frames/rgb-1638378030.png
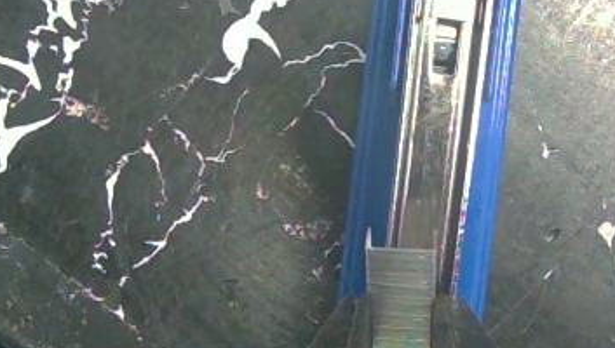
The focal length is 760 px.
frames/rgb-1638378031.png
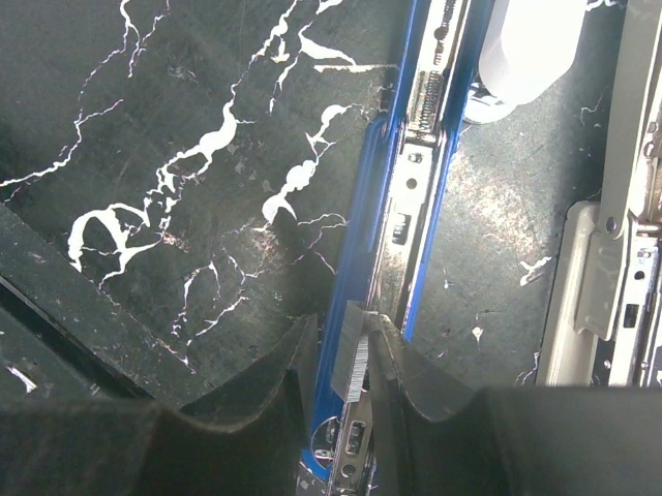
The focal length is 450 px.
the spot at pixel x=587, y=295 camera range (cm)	16.8
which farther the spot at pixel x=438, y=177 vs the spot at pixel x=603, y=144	spot at pixel x=603, y=144
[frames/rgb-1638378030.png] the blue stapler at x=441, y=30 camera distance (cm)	14.8
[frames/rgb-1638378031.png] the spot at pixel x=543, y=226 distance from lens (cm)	17.7
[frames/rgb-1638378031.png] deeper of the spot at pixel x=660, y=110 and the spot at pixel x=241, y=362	spot at pixel x=241, y=362
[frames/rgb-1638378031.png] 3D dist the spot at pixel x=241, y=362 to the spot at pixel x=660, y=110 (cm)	18.4
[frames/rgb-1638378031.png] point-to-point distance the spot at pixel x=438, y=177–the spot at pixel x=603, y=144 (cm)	7.7
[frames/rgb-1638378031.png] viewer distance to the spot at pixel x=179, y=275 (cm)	18.3
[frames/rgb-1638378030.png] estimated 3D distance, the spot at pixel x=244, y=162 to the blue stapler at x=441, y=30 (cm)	6.1
